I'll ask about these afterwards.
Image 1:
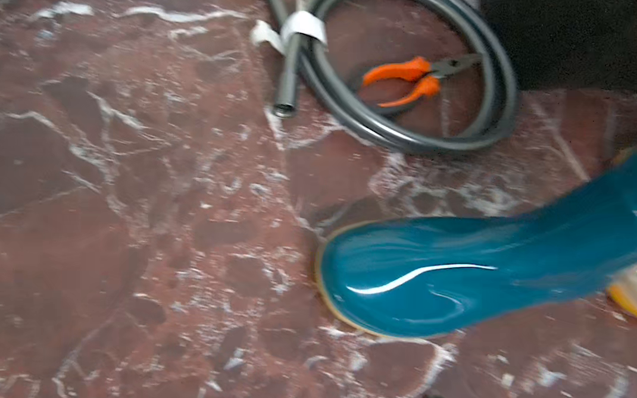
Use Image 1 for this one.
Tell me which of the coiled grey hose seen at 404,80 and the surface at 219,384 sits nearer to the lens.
The surface at 219,384
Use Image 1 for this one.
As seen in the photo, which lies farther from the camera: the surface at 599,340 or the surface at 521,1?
The surface at 521,1
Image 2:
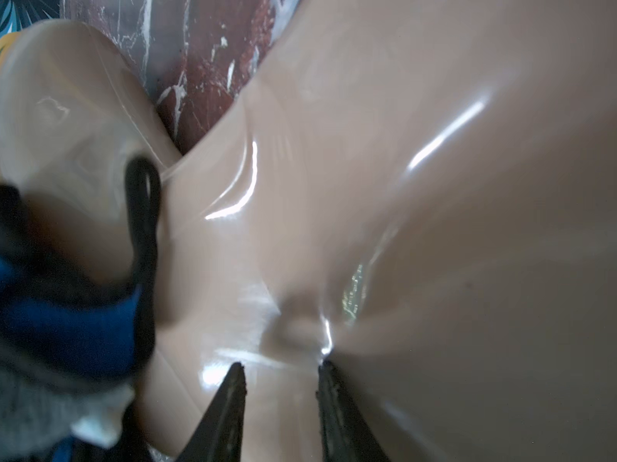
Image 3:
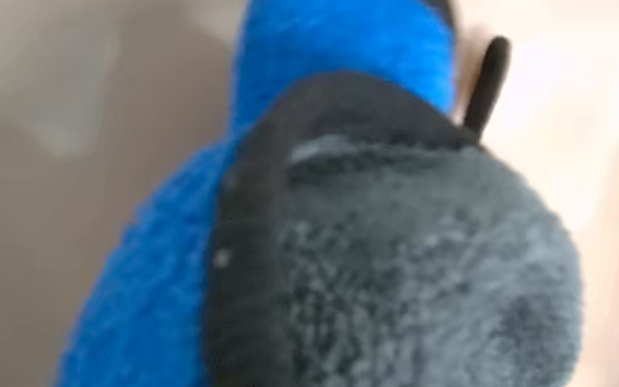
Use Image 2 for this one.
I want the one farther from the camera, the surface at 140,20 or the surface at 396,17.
The surface at 140,20
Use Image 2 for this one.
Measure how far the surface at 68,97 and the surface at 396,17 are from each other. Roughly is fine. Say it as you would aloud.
Fifteen centimetres
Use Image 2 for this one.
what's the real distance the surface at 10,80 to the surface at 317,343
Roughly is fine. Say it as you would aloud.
Eighteen centimetres
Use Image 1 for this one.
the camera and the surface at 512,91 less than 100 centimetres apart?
Yes
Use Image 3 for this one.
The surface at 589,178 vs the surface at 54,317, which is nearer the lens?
The surface at 54,317
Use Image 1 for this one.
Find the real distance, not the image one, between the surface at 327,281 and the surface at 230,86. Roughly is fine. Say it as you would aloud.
Nineteen centimetres
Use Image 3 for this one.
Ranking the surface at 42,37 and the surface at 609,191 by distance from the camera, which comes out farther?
The surface at 609,191
